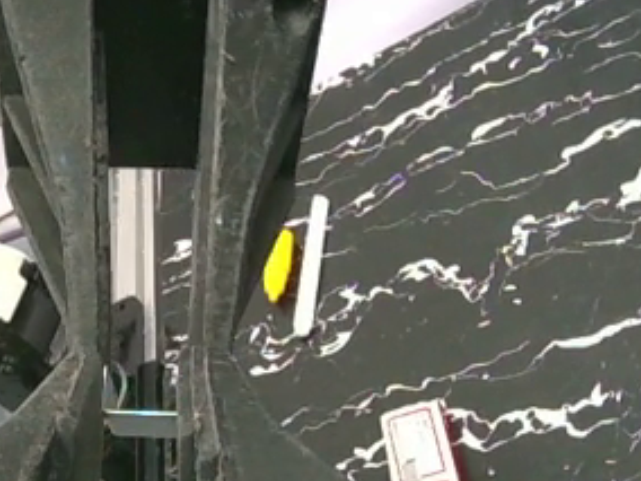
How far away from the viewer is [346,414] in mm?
568

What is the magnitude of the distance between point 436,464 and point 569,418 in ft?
0.25

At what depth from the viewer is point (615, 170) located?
592 mm

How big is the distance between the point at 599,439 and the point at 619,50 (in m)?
0.30

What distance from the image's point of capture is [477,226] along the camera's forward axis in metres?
0.61

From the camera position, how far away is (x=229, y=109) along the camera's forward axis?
163 millimetres

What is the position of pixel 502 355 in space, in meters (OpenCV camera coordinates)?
(0.106, 0.068, 0.544)

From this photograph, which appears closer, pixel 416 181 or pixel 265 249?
pixel 265 249

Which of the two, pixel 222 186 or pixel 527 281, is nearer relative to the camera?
pixel 222 186

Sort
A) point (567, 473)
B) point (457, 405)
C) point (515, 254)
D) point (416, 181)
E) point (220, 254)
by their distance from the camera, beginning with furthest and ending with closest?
1. point (416, 181)
2. point (515, 254)
3. point (457, 405)
4. point (567, 473)
5. point (220, 254)

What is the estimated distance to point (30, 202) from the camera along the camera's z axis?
196 mm

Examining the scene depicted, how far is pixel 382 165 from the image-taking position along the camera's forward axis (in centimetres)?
69.4

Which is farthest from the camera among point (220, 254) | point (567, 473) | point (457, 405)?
point (457, 405)

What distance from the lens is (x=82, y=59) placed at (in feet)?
0.52

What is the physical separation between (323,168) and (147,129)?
20.31 inches

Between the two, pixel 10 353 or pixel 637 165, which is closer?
pixel 10 353

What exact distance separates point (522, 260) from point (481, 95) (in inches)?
6.46

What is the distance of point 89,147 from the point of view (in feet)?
0.52

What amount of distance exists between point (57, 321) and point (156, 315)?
0.14 meters

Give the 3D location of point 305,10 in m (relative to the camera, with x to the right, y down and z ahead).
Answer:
(-0.003, -0.042, 0.166)

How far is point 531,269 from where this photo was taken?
574 millimetres

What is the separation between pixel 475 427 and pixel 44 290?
0.28 meters

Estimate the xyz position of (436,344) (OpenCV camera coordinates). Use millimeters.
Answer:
(71, 65, 570)
